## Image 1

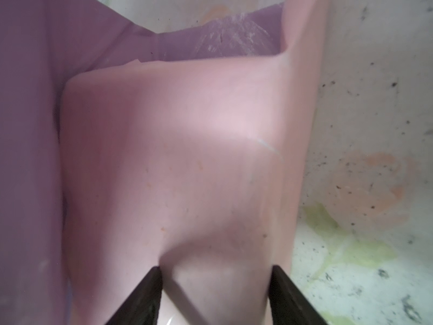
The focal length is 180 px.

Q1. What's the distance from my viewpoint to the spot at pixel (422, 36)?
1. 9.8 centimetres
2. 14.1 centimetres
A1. 1

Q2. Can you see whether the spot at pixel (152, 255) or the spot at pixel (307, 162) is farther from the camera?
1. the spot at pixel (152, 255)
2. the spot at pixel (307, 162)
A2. 2

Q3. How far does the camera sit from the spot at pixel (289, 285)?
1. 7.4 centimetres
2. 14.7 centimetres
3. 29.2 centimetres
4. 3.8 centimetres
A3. 1

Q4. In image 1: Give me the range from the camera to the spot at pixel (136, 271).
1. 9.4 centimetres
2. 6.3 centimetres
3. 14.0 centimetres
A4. 1

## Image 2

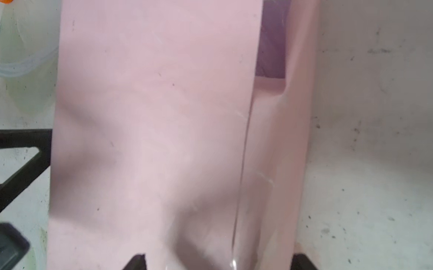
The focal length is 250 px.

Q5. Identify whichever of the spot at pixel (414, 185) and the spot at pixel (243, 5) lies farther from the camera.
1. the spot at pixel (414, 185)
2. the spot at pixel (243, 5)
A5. 1

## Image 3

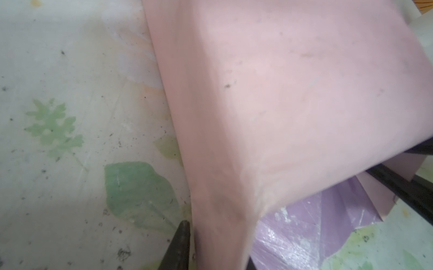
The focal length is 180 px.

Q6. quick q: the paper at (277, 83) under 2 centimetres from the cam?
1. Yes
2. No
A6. 2

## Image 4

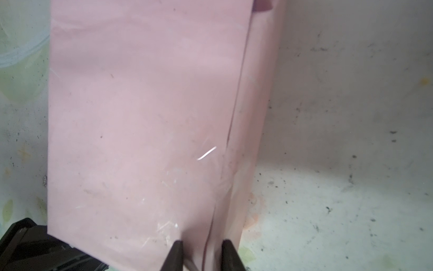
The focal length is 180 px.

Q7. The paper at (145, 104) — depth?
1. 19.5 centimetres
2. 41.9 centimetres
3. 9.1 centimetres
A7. 3

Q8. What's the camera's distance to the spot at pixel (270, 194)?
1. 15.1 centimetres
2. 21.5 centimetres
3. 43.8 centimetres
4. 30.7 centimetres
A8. 1

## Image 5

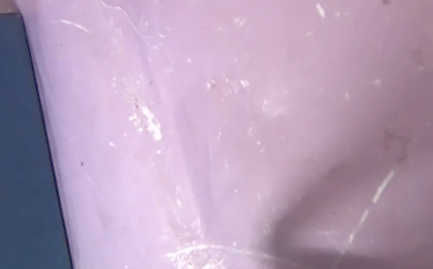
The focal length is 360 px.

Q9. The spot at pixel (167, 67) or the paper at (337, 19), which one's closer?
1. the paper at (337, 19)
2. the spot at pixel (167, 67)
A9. 1

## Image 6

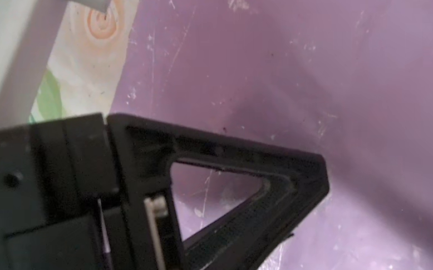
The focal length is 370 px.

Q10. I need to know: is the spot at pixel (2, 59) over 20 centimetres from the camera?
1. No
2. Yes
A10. 1

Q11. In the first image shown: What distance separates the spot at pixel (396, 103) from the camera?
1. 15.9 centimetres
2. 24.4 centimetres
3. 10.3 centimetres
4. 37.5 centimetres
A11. 3

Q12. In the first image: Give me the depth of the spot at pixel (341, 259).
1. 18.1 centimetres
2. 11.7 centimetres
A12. 2

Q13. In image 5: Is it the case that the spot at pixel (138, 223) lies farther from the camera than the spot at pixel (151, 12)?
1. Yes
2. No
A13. 1

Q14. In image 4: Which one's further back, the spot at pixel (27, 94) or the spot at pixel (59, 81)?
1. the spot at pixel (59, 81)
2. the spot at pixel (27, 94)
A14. 2

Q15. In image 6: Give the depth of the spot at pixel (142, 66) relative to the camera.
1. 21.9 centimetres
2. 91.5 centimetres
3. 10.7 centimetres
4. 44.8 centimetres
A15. 1

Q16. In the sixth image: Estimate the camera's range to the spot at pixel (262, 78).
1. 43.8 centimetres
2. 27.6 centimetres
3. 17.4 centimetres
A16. 3

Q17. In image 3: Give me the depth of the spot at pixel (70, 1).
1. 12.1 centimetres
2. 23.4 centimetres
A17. 1

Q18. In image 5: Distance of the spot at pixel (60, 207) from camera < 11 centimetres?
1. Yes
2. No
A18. 2

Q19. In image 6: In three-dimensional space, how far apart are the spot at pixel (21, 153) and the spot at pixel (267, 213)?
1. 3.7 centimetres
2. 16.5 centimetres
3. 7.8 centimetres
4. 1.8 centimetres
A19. 3

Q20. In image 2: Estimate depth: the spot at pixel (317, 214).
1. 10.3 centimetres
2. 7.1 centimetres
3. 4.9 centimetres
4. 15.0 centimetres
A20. 4

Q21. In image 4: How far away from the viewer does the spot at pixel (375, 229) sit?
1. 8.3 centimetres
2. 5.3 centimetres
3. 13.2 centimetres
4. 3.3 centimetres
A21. 3

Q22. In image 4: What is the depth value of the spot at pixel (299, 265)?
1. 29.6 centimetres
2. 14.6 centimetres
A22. 2

